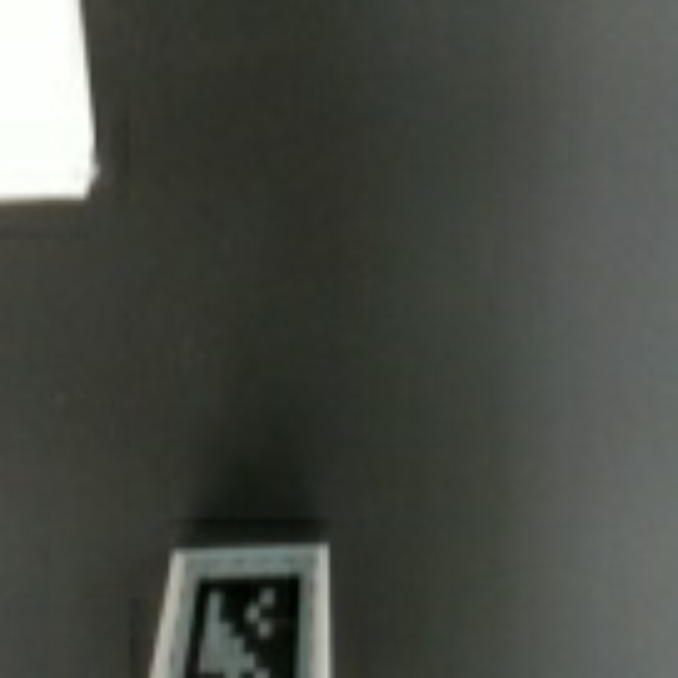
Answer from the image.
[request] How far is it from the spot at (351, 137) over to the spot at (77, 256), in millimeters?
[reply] 50 mm
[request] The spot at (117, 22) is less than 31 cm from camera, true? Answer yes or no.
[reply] Yes
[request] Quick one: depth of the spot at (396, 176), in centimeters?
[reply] 13.7 cm
